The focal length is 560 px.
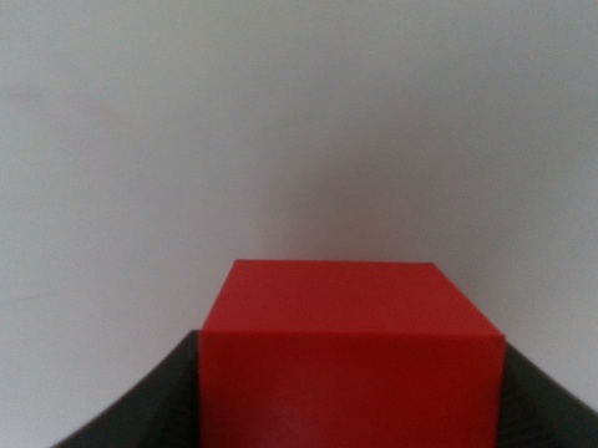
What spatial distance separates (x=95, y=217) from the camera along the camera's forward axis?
0.498ft

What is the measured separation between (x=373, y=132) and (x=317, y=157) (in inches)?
0.62

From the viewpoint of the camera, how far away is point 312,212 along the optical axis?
14.9 centimetres

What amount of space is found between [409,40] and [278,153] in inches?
1.70

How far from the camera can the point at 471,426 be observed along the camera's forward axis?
97 mm

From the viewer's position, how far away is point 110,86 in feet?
0.478

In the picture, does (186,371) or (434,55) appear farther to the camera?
(434,55)

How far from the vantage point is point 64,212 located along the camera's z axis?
0.498ft

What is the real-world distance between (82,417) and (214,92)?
0.099 m

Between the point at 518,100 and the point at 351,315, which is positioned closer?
the point at 351,315

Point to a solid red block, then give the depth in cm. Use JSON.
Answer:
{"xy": [348, 352], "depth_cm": 9.3}

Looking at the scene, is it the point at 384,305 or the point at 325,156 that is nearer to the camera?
the point at 384,305

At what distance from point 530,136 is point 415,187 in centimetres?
3.1

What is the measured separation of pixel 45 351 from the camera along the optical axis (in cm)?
15.9

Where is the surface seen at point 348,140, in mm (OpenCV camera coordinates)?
(13, -22, 145)

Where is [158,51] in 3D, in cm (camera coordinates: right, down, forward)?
(-3.6, -4.4, 14.4)

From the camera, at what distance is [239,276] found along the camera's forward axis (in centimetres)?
12.9

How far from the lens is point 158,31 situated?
0.143 m
